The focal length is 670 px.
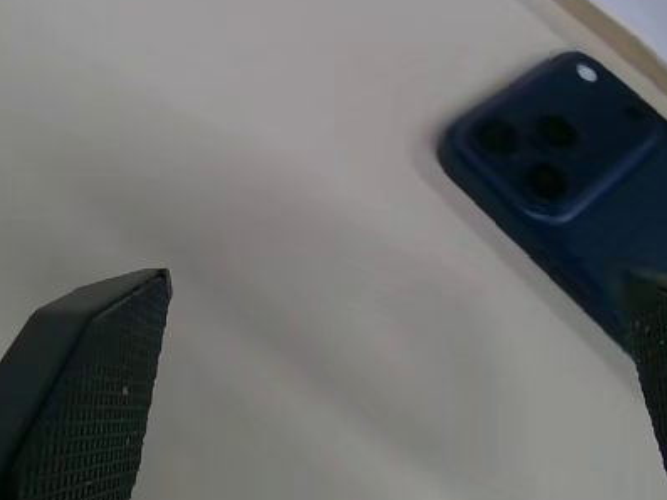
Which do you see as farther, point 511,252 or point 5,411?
point 511,252

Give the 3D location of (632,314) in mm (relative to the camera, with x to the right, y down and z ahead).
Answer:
(44, 10, 98)

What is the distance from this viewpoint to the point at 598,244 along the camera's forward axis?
0.616ft

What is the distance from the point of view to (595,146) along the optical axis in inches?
7.98

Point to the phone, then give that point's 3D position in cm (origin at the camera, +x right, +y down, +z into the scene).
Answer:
[635, 205], at (9.0, -1.3, 19.7)

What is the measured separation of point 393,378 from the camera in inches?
6.30

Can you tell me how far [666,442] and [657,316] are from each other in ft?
0.055

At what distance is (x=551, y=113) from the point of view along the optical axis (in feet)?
0.675

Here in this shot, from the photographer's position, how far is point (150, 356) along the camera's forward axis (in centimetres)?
9.4

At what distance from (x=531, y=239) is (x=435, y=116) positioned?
0.052 metres

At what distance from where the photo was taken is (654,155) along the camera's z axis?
0.675 ft

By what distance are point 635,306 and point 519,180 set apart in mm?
100

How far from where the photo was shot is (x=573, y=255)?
0.607 feet

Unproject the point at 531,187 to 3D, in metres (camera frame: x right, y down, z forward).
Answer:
(0.057, -0.018, 0.191)

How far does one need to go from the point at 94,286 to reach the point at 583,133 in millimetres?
164

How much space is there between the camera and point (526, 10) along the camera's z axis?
0.241 metres
